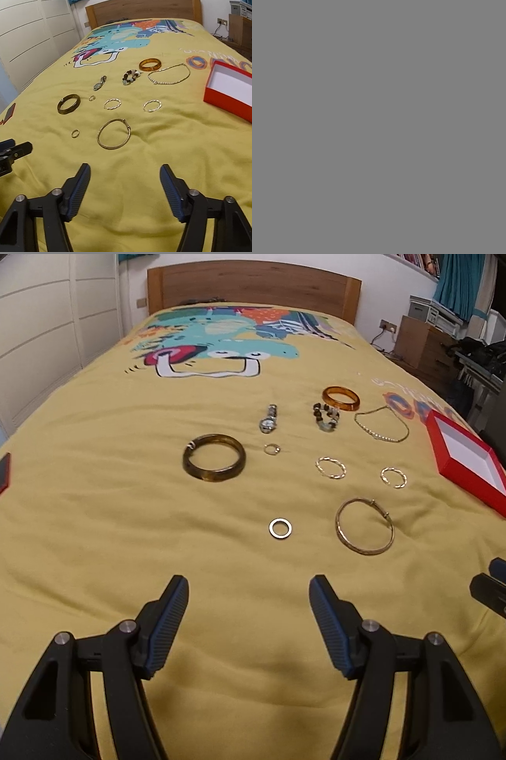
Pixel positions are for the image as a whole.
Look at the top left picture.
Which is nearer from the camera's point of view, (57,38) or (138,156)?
(138,156)

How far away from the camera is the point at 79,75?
47.2 cm

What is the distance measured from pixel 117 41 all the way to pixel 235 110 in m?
0.862

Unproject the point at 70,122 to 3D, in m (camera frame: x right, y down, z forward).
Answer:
(-0.135, -0.008, 0.303)

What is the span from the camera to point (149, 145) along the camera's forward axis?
21.4 centimetres

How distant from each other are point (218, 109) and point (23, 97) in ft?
2.724

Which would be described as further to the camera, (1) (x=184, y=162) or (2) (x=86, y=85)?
(2) (x=86, y=85)

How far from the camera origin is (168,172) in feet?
0.305

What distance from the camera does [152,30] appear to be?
3.253 ft

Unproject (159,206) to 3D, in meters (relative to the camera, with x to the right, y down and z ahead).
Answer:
(0.043, 0.102, 0.143)

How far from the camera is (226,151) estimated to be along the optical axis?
166 mm

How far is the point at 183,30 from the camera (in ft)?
2.979

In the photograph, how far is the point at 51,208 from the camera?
0.055m

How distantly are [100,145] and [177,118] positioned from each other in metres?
0.152

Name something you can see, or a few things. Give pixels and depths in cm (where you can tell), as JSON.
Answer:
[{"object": "open red box", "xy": [240, 105]}, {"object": "bed", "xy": [186, 167], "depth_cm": 16.9}, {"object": "thin gold bangle", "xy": [113, 137]}, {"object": "pearl-and-chain necklace", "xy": [170, 74]}, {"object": "beaded bracelet", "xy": [131, 76]}, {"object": "tiny ring", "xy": [92, 98]}]

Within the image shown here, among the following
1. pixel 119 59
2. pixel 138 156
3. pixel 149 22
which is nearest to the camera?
pixel 138 156

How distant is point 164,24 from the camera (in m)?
1.022

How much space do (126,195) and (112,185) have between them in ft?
0.085
